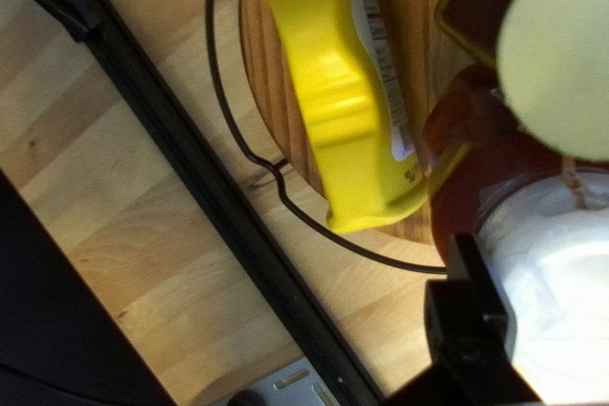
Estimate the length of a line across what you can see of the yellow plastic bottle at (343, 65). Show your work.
Physical size: about 4.3 cm
Endpoints: (291, 78), (390, 54)
Apparent size = sqrt((390 - 291)^2 + (78 - 54)^2) = 102 px
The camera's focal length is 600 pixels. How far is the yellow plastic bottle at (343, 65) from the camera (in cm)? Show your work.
Depth = focal length * physical size / apparent size = 600 * 4.3 / 102 = 25.3 cm
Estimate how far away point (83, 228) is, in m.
0.426
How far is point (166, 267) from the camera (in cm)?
41.6
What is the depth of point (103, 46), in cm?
35.5
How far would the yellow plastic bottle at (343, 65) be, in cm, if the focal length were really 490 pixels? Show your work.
Depth = focal length * physical size / apparent size = 490 * 4.3 / 102 = 20.7 cm
